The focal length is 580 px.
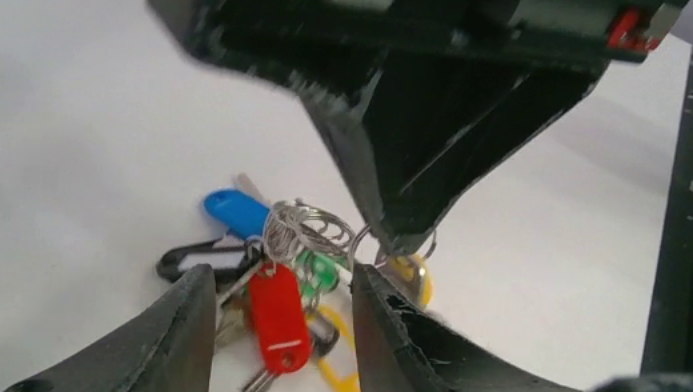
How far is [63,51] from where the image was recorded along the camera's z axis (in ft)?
1.10

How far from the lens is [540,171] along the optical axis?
0.40m

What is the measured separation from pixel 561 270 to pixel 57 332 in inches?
10.56

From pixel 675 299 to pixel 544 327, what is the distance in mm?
116

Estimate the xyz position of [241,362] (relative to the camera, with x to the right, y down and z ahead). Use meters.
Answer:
(-0.045, 0.071, 0.240)

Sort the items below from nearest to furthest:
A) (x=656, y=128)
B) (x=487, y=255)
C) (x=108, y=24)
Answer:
(x=487, y=255) → (x=108, y=24) → (x=656, y=128)

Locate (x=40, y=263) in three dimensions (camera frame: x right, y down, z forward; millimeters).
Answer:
(-135, 30, 240)

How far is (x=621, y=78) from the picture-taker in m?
0.53

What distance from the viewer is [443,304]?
0.30 m

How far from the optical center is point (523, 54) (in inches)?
4.36

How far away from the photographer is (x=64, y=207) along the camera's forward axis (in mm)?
263

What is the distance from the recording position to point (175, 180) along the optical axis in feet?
0.97

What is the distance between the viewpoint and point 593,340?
312 mm

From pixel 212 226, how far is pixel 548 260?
0.19 metres

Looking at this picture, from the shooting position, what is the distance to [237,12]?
0.08m

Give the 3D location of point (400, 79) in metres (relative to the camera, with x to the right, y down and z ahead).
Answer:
(0.012, -0.026, 0.130)

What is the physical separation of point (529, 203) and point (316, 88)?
295mm

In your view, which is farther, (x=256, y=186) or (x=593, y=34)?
(x=256, y=186)

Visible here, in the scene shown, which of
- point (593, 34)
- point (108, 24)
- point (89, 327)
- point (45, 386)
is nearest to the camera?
point (45, 386)

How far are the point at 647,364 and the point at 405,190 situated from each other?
0.786ft

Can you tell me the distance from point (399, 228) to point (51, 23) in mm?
296

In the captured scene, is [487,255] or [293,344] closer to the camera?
[293,344]

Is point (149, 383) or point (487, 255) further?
point (487, 255)
